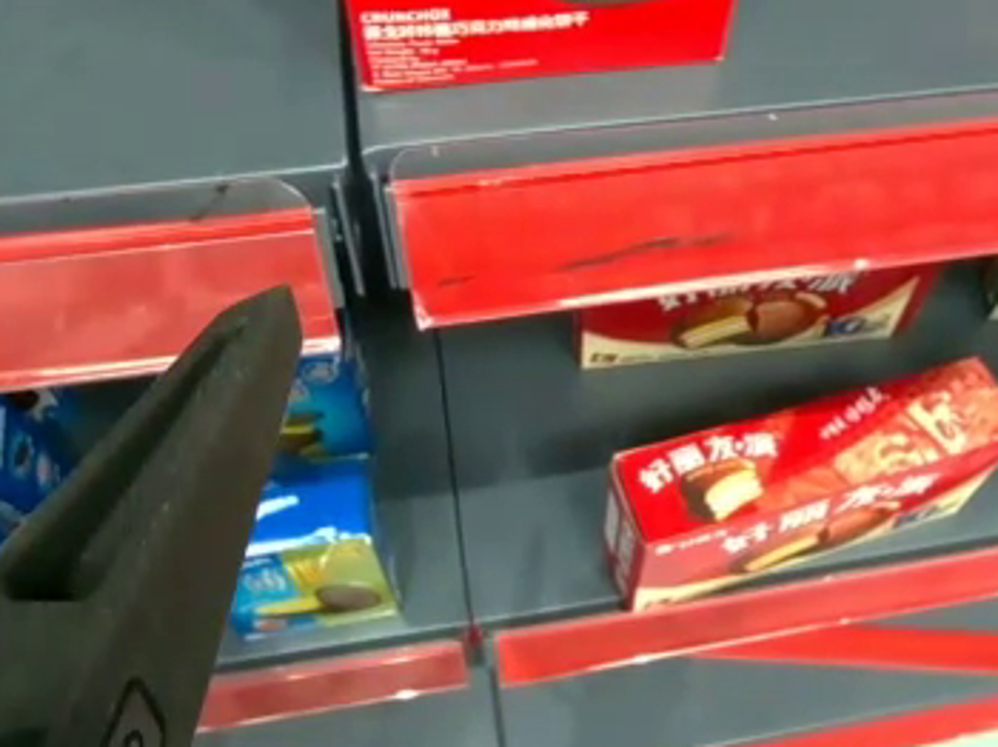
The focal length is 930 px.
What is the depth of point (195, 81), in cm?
23.6
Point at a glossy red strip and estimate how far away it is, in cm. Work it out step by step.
Location: (540, 238)
Edges: (952, 128), (965, 255)
Size in the image = √((965 - 952)² + (255 - 128)²) = 128 px
Physical size ≈ 3.4 cm
Depth = focal length · physical size / size in the image = 930 · 3.4 / 128 = 24.7 cm
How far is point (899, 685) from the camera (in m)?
0.885
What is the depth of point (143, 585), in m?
0.079
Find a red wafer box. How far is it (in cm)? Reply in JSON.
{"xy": [751, 494], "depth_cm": 47.6}
